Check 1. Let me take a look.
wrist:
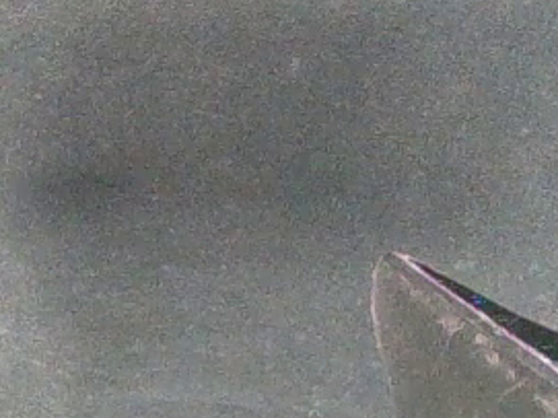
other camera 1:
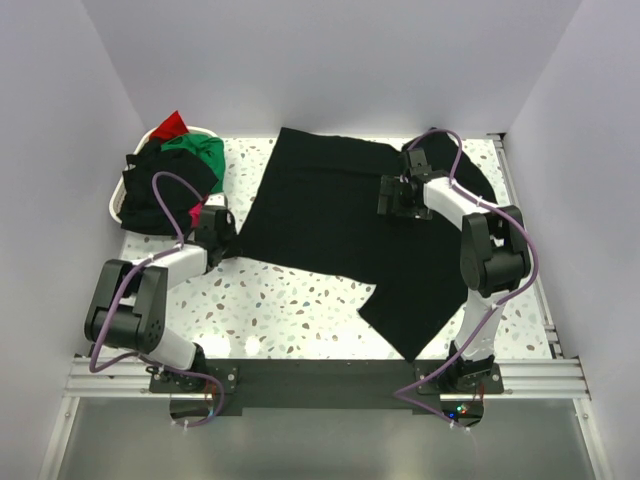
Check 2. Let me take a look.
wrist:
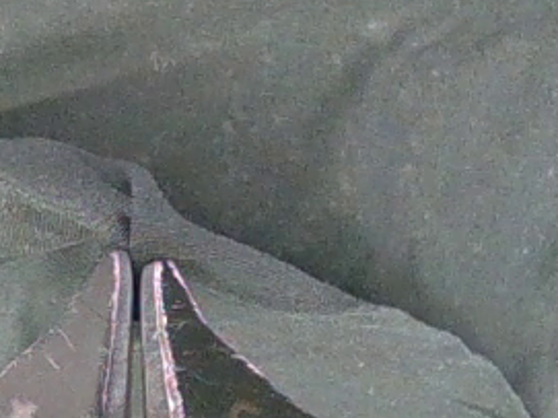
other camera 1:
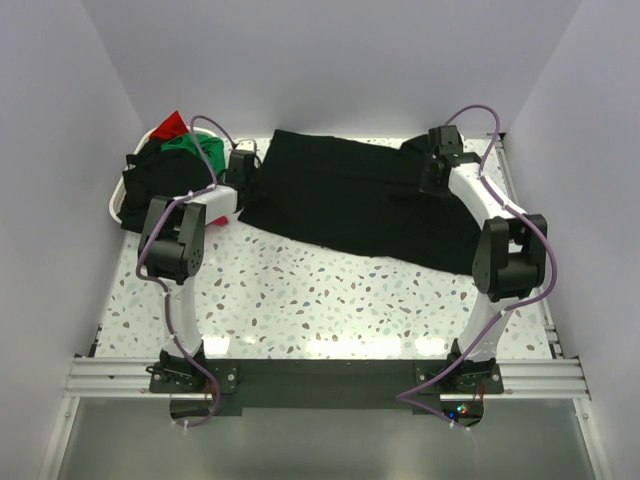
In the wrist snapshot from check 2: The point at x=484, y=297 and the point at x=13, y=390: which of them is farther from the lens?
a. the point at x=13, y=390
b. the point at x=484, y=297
b. the point at x=484, y=297
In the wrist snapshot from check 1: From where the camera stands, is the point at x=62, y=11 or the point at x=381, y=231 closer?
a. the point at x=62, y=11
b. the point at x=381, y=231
a. the point at x=62, y=11
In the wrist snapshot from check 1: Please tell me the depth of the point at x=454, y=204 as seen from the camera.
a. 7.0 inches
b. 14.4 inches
a. 7.0 inches
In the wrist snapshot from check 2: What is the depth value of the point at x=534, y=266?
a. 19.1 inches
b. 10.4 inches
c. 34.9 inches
b. 10.4 inches
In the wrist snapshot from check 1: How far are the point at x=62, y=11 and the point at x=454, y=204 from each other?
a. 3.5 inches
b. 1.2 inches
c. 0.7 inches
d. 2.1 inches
a. 3.5 inches
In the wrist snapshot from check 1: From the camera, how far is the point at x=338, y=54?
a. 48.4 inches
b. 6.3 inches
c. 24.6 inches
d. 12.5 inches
b. 6.3 inches
